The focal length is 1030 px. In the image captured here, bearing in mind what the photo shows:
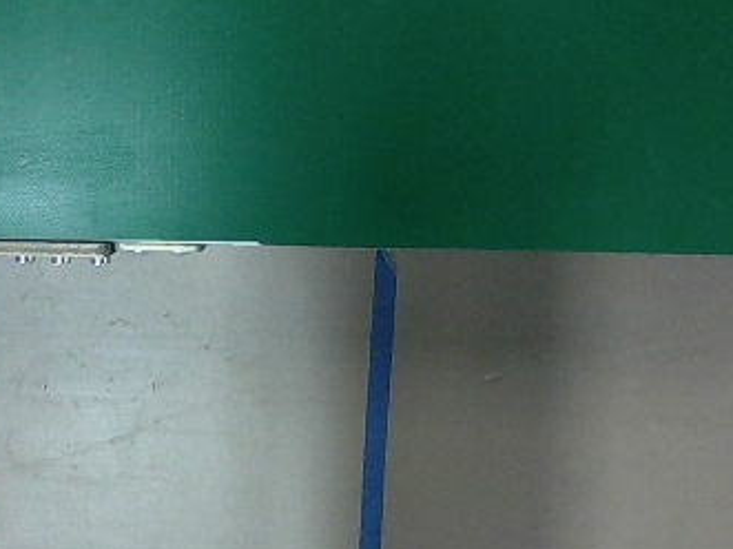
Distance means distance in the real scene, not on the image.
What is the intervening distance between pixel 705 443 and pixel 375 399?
0.152m

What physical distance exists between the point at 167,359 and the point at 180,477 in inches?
2.20

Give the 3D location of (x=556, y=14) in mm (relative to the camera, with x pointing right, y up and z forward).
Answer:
(69, 94, 376)

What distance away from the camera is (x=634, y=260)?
1.525ft

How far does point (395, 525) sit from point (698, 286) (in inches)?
6.86

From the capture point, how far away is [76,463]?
0.466 m

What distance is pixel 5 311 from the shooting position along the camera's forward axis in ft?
1.479

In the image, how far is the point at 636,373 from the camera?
1.553 feet

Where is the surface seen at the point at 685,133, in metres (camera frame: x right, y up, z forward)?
(0.117, 0.052, 0.386)

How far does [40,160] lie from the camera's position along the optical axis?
372mm

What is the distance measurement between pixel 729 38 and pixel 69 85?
9.50 inches

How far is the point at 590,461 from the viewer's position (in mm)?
480

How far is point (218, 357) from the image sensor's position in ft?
1.512

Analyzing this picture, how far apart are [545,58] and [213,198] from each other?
0.132 metres

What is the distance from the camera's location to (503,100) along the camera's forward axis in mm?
380

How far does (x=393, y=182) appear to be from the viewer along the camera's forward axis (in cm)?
38.2

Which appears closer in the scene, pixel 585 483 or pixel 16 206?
pixel 16 206

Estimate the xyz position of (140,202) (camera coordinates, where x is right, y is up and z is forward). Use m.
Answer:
(-0.084, 0.027, 0.377)

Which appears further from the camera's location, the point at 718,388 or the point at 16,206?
the point at 718,388

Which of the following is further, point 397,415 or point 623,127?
point 397,415

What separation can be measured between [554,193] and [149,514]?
237 mm
